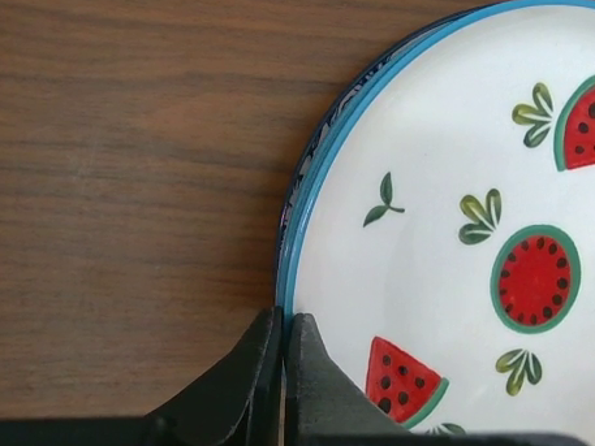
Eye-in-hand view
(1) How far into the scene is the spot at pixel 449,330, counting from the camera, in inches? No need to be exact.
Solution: Roughly 7 inches
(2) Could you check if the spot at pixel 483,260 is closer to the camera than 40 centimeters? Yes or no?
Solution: Yes
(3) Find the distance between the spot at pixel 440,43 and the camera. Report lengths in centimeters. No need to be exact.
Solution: Roughly 16 centimeters
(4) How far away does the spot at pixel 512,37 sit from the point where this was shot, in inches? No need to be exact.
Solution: Roughly 7 inches
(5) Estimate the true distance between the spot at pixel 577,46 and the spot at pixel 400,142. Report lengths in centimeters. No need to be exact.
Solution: Roughly 7 centimeters
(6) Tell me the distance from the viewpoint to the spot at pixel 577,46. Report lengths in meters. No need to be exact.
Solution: Roughly 0.17 meters
